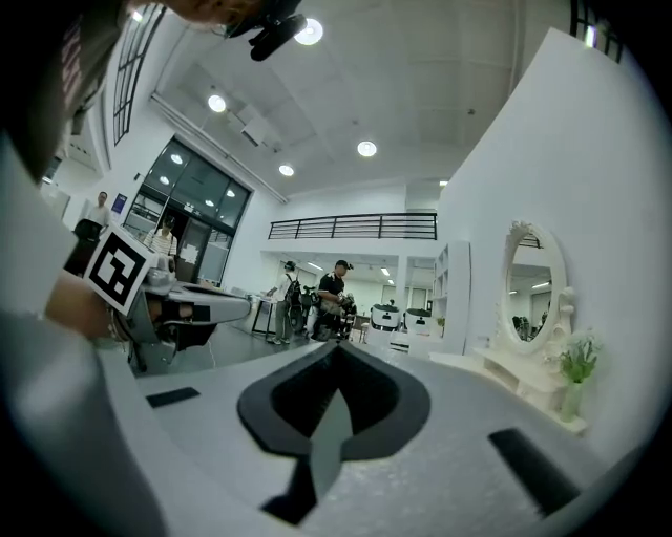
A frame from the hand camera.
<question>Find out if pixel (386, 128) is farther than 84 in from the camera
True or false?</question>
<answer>true</answer>
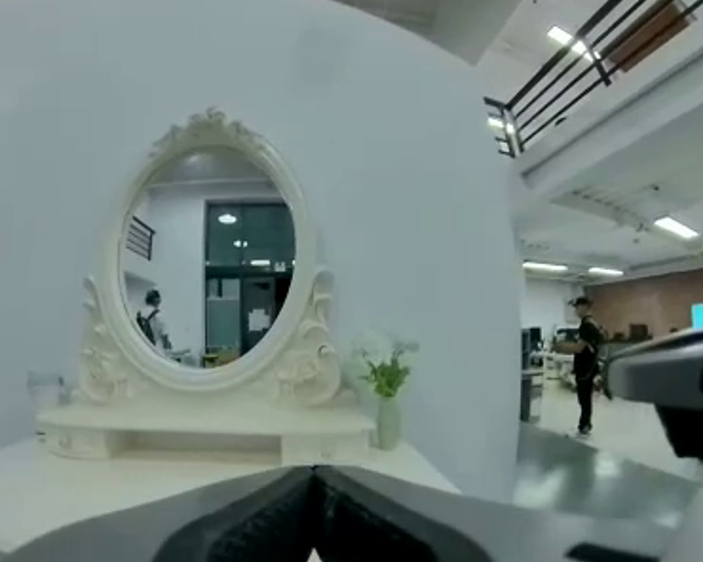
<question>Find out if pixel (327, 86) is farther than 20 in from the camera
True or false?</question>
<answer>true</answer>
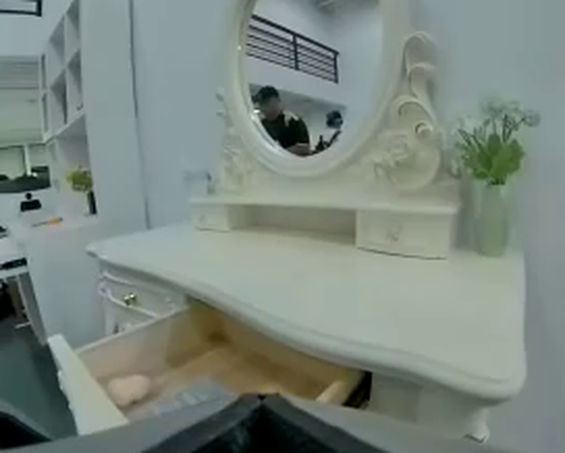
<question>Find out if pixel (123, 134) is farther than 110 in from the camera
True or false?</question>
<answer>false</answer>
